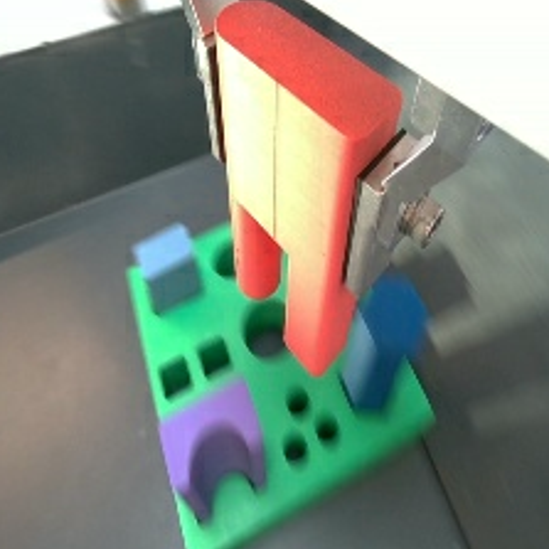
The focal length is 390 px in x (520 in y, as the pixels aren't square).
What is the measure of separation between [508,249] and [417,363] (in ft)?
0.38

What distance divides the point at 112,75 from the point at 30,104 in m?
0.09

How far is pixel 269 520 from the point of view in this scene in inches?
12.41

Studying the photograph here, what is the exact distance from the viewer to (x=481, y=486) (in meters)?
0.34

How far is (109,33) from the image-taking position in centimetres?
41.6

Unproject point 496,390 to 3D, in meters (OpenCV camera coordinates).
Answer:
(0.195, 0.077, 0.335)

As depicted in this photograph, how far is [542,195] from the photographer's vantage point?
0.32m

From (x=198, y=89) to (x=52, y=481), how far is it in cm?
37.1

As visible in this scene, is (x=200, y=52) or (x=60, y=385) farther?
(x=60, y=385)

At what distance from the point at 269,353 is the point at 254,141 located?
30.7 cm

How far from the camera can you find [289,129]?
0.11m

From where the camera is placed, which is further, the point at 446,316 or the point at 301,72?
the point at 446,316

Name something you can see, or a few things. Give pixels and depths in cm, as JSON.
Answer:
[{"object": "light blue block", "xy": [161, 267], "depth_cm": 35.1}, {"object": "green board", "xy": [247, 523], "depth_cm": 30.9}, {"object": "blue pillar", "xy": [392, 340], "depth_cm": 26.5}]

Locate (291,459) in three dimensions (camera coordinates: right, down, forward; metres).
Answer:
(0.017, 0.135, 0.375)

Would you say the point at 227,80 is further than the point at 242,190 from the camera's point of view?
No

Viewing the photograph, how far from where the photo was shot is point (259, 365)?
1.198 feet

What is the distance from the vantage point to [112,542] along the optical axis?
34.7 centimetres

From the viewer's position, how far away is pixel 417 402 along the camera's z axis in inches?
13.75
